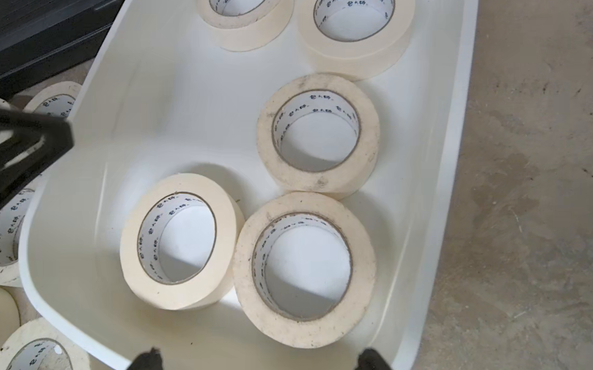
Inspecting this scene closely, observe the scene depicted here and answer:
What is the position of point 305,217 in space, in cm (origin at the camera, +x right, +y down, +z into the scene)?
(0.5, 2.6, 30.4)

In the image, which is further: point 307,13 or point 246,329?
point 307,13

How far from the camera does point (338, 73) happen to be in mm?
368

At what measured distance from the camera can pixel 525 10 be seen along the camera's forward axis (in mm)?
375

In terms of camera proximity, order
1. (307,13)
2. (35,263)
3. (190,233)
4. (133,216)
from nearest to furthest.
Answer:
(35,263) → (133,216) → (190,233) → (307,13)

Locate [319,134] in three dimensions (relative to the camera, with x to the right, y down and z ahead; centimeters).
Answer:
(2.1, -4.9, 36.1)

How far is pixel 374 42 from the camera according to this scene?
0.344m

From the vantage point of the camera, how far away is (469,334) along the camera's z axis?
291mm

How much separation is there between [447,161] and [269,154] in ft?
0.482

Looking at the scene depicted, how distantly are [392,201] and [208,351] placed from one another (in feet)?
0.662

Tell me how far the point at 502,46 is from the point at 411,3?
0.320 ft

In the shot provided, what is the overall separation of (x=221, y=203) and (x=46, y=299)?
6.15 inches

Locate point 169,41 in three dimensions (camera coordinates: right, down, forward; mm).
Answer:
(-157, -164, 402)

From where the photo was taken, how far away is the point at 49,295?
25.9 cm

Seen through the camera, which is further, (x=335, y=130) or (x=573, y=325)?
(x=335, y=130)

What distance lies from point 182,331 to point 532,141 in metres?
0.346

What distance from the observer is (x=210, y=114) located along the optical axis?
38.9 centimetres

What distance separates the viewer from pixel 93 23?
40.4 cm

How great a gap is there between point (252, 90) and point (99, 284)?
0.818ft

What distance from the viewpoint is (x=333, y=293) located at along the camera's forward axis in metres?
0.307

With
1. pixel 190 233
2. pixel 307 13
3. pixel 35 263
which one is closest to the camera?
pixel 35 263

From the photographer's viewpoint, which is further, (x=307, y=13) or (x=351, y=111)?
(x=307, y=13)

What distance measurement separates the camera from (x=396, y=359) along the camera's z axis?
0.208 m
